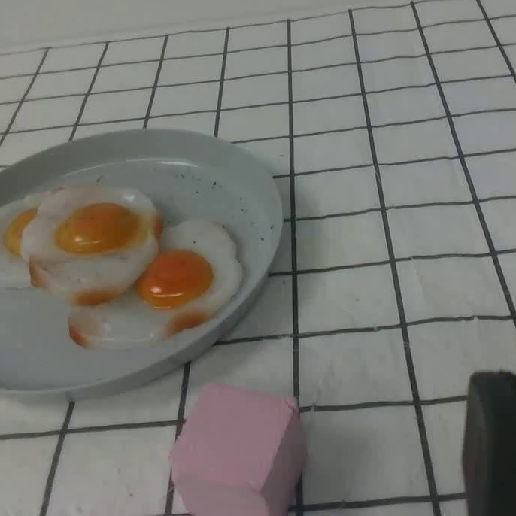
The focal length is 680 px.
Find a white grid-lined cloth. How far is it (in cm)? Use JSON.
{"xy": [504, 137], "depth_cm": 39.0}
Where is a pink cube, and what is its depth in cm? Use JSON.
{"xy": [240, 445], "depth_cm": 22.7}
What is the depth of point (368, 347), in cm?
29.2
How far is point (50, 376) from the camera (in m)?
0.299
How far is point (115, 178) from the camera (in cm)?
39.9
